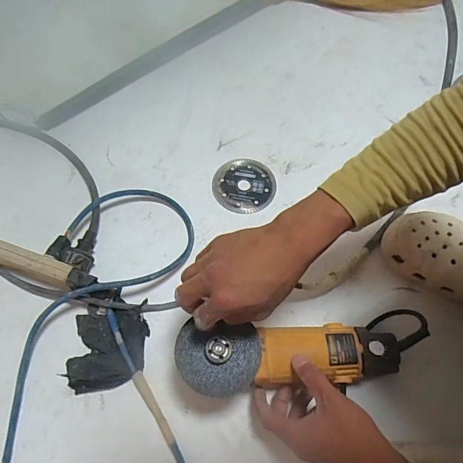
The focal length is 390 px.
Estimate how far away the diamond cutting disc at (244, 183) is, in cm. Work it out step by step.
Edges: (211, 186), (276, 186)
True size ≈ 10.1 cm
Size in the image = 276 - 211 = 65 px
Depth = focal length × true size / size in the image = 390 × 10.1 / 65 = 60.6 cm
